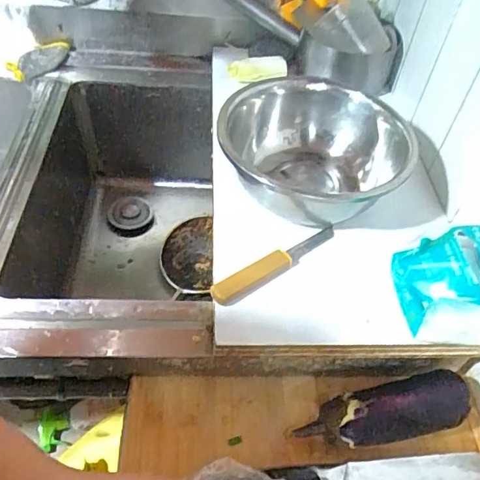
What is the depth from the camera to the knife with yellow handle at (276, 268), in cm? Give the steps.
Opposite edges: (212, 299), (333, 231)
True size parallel to the image plane ~ 15.4 cm
Apparent size = sqrt((333 - 212)**2 + (299 - 231)**2) = 139 px
Focal length ~ 480 px
Depth = focal length * true size / apparent size = 480 * 15.4 / 139 = 53.2 cm
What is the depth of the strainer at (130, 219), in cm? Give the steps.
Opposite edges: (106, 216), (154, 216)
True size parallel to the image plane ~ 9.2 cm
Apparent size = 154 - 106 = 48 px
Depth = focal length * true size / apparent size = 480 * 9.2 / 48 = 92.0 cm
